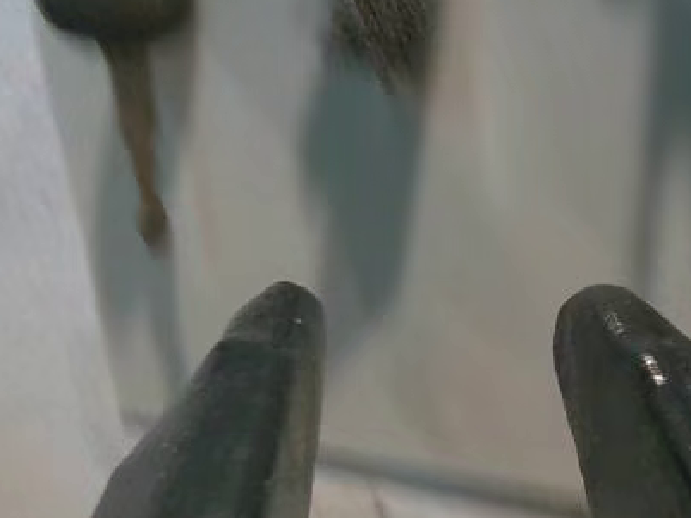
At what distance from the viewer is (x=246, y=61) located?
163 mm

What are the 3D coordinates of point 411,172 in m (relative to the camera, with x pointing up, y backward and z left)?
(0.019, -0.152, -0.015)

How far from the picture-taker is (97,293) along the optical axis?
21.3 centimetres

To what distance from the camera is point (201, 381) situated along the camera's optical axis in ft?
0.235

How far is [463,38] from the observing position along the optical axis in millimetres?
138

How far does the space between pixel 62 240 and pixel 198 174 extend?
6.1 centimetres

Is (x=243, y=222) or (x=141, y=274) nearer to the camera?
(x=243, y=222)

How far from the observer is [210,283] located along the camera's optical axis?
188 mm

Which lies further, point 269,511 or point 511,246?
point 511,246

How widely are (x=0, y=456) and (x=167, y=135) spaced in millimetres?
162

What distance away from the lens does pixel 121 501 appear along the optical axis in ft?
0.202

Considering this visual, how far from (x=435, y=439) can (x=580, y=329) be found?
3.44 inches

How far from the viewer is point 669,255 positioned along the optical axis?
132 millimetres

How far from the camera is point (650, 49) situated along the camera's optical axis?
0.407 feet

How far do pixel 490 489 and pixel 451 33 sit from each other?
0.106m

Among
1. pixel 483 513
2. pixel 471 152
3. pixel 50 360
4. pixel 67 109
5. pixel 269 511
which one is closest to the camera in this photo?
pixel 269 511

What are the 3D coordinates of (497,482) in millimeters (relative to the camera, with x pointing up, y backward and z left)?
(-54, -165, -37)

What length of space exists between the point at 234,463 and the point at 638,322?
49mm

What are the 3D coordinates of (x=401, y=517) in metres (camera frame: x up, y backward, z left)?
(-0.069, -0.184, -0.015)

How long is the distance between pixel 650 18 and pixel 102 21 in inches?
4.42

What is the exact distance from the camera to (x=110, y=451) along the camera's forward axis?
0.233m

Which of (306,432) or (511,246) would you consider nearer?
(306,432)

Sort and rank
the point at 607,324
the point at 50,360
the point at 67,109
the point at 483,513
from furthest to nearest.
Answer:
1. the point at 50,360
2. the point at 67,109
3. the point at 483,513
4. the point at 607,324
